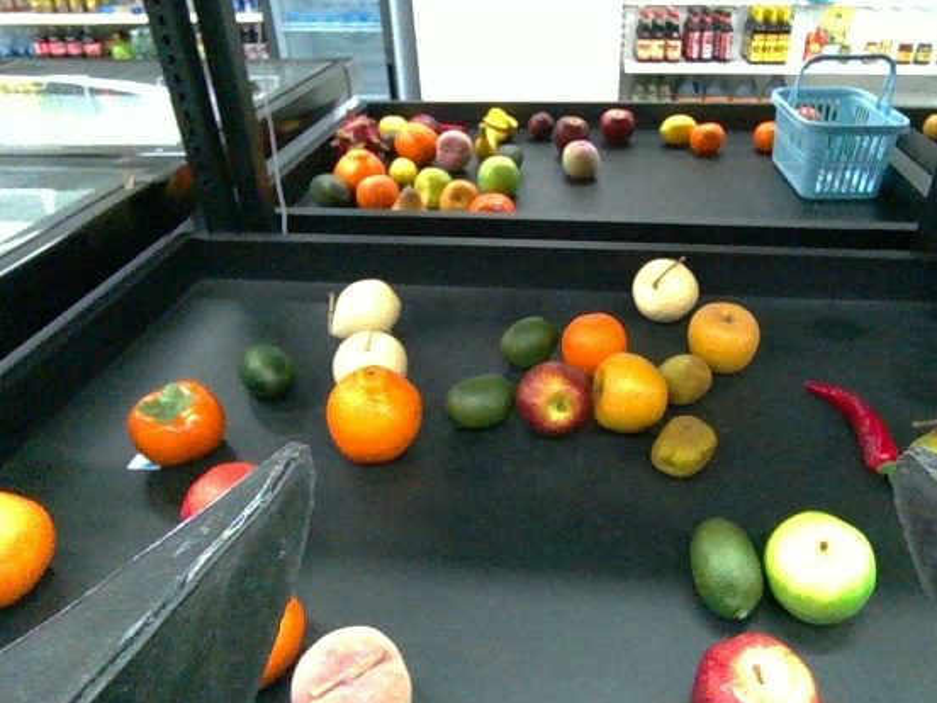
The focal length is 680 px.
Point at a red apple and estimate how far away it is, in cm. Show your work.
Pixel: (752, 676)
Endpoints: (696, 675), (812, 675)
Apparent size = 812 - 696 = 116 px
True size ~ 7.5 cm
Depth = focal length * true size / apparent size = 680 * 7.5 / 116 = 44.0 cm
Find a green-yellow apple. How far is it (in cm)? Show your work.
Pixel: (820, 557)
Endpoints: (819, 511), (819, 624)
Apparent size = 624 - 511 = 113 px
True size ~ 8.6 cm
Depth = focal length * true size / apparent size = 680 * 8.6 / 113 = 51.8 cm
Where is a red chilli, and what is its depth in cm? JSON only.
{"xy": [873, 433], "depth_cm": 69.8}
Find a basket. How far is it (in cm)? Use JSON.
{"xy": [836, 157], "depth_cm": 124.5}
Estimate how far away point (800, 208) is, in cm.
125.2
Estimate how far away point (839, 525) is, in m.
0.545
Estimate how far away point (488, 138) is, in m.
1.506
